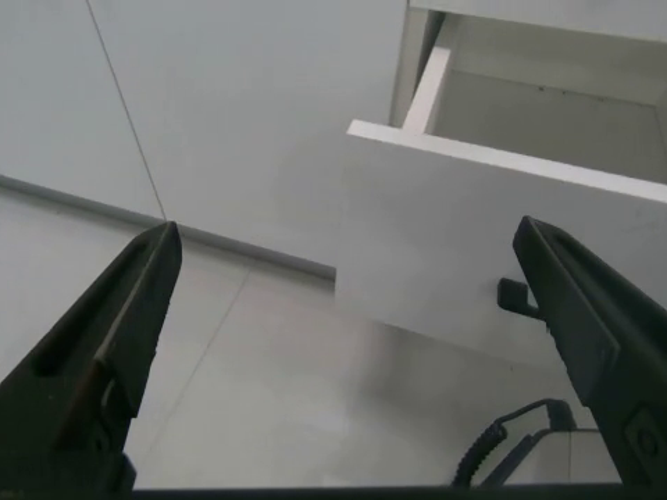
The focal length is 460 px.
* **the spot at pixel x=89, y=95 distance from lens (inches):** 25.6
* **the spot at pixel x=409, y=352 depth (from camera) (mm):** 798
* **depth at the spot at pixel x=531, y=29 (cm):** 62.7
